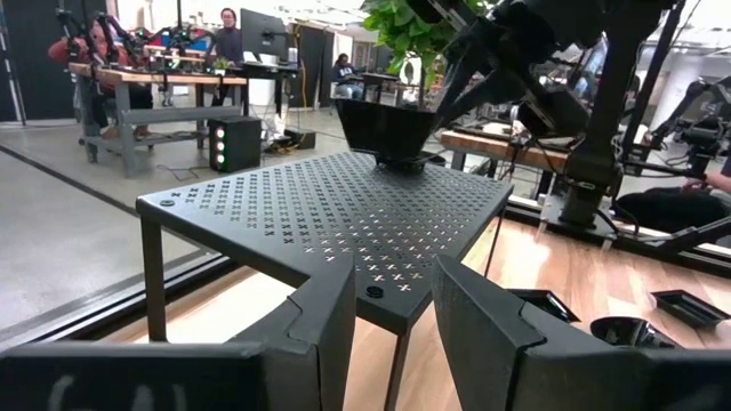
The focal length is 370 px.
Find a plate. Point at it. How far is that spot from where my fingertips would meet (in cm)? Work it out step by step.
Where the fingertips would meet: at (402, 273), depth: about 11.0 cm
Plate: at (388, 128), depth: about 38.7 cm
Ahead = object depth - fingertip depth = 38.7 - 11.0 = 27.7 cm
Right of the fingertips: about 1.2 cm
Down from the fingertips: about -10.3 cm
Straight-line distance = sqrt(ahead^2 + right^2 + down^2) = sqrt(27.7^2 + 1.2^2 + (-10.3)^2) = 29.6 cm
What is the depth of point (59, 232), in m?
2.107
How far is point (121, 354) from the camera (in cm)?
3.4
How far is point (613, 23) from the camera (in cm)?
54.2
